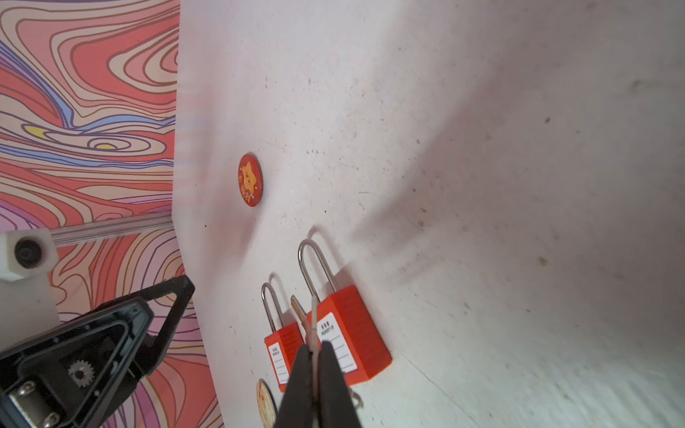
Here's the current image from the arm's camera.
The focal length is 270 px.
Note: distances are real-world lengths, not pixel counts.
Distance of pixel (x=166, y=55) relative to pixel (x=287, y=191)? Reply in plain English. The actual distance between pixel (x=287, y=191) and pixel (x=166, y=55) is close to 44.4 centimetres.
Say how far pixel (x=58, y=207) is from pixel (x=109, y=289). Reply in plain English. A straight line from pixel (x=58, y=207) to pixel (x=109, y=289) would be 22.1 centimetres long.
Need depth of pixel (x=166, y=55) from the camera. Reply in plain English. The estimated depth of pixel (x=166, y=55) from the camera is 45.2 centimetres.
